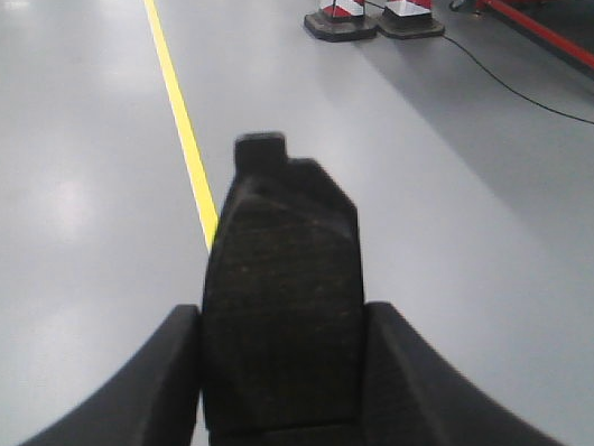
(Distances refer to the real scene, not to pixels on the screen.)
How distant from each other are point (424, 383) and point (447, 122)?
2.350m

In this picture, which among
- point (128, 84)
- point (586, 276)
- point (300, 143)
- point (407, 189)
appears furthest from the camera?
point (128, 84)

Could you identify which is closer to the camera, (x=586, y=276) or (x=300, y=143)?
(x=586, y=276)

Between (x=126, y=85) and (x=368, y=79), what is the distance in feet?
3.661

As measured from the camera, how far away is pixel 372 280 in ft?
5.192

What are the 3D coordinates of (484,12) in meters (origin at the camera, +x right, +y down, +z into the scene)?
(1.133, -1.272, 3.341)

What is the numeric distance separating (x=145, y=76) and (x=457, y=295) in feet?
5.661

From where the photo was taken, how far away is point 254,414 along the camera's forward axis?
0.407 feet

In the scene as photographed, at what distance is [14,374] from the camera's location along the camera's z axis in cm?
128.8

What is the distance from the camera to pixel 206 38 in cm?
289.1

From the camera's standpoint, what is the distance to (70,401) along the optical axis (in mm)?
1244

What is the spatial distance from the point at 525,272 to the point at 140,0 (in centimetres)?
277.1

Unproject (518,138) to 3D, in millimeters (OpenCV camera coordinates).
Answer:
(887, -341, 2238)

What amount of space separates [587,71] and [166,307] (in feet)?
7.882

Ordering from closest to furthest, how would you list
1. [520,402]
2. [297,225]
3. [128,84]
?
[297,225] → [520,402] → [128,84]

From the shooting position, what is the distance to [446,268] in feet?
5.381

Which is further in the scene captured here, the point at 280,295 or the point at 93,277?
the point at 93,277

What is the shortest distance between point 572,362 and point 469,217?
569 millimetres

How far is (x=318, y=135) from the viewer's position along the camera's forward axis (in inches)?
85.98

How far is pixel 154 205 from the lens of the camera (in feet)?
5.858

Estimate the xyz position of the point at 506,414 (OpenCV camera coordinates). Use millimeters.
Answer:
(29, 26, 79)

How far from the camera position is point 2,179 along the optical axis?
186.2 centimetres

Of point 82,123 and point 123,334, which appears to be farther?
point 82,123
